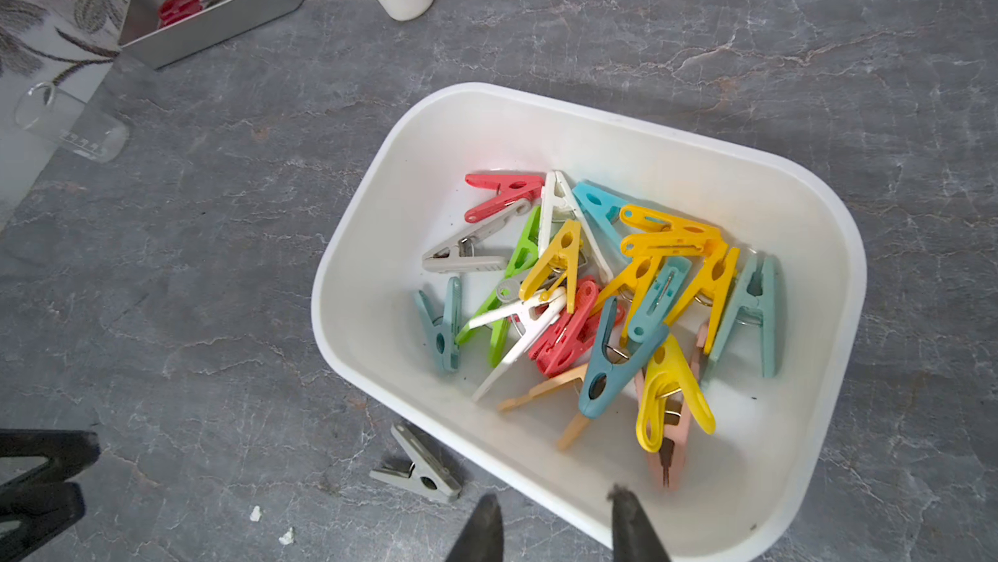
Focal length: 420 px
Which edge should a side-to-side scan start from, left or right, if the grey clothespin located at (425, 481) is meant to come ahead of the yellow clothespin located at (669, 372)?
left
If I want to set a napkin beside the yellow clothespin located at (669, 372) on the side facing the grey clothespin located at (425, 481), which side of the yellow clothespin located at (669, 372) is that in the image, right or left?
left
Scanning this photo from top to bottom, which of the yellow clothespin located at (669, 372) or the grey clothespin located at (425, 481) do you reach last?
the grey clothespin
